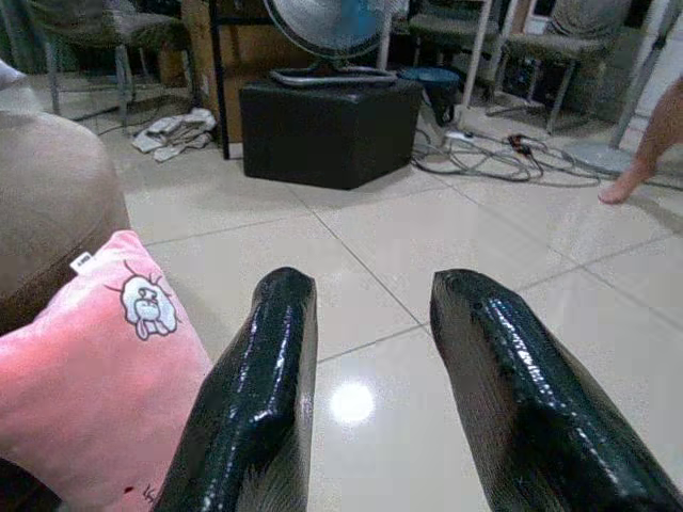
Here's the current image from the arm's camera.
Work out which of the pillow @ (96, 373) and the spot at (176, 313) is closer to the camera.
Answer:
The pillow @ (96, 373) is the nearer one.
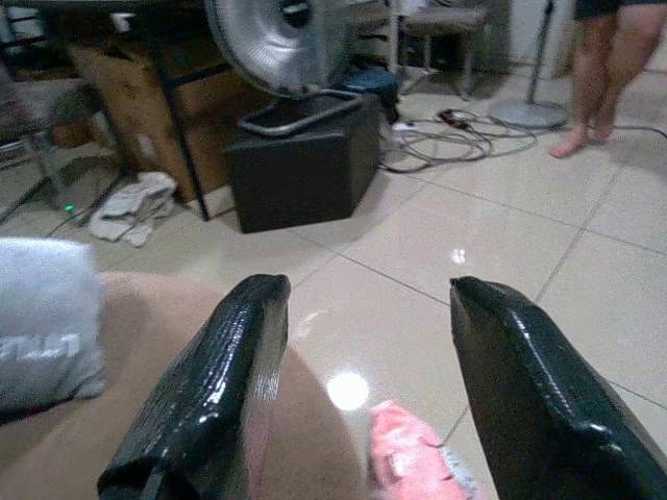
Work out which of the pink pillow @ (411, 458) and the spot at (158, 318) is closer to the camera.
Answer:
The pink pillow @ (411, 458) is the nearer one.
